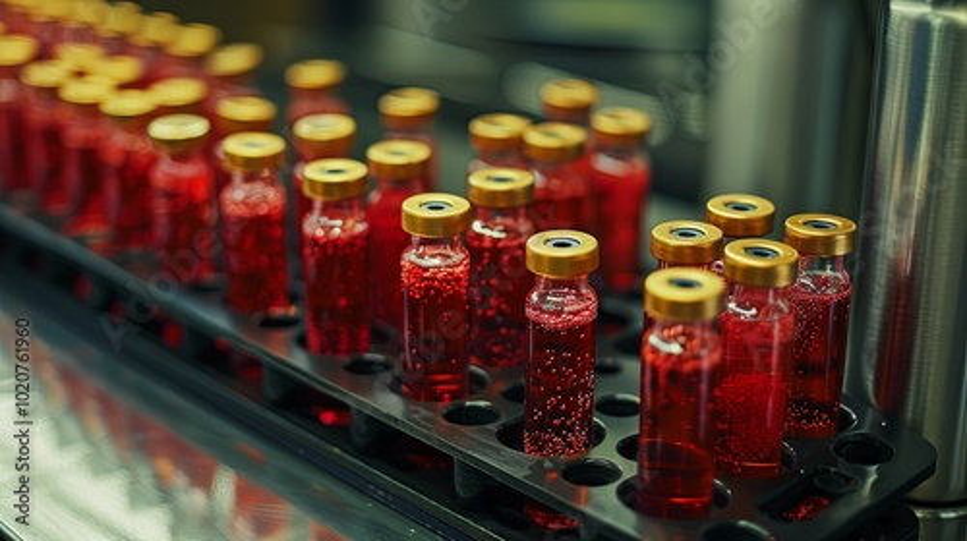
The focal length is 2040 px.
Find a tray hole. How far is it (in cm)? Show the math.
Pixel: (517, 433)
Edges: (498, 435), (606, 433)
Size in the image = sqrt((606 - 498)^2 + (435 - 433)^2) = 108 px
Physical size: about 1.7 cm
Distance = focal length * physical size / size in the image = 2040 * 1.7 / 108 = 32.1 cm
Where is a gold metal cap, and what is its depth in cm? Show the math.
Pixel: (820, 234)
Edges: (786, 230), (855, 236)
Size in the image = sqrt((855 - 786)^2 + (236 - 230)^2) = 69 px
Physical size: about 1.1 cm
Distance = focal length * physical size / size in the image = 2040 * 1.1 / 69 = 32.5 cm
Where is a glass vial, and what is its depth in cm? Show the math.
Pixel: (559, 354)
Edges: (552, 528), (563, 230)
Size in the image = sqrt((563 - 552)^2 + (528 - 230)^2) = 298 px
Physical size: about 4.6 cm
Distance = focal length * physical size / size in the image = 2040 * 4.6 / 298 = 31.5 cm
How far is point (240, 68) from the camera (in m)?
0.434
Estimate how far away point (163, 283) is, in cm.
38.1
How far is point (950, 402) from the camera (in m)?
0.325
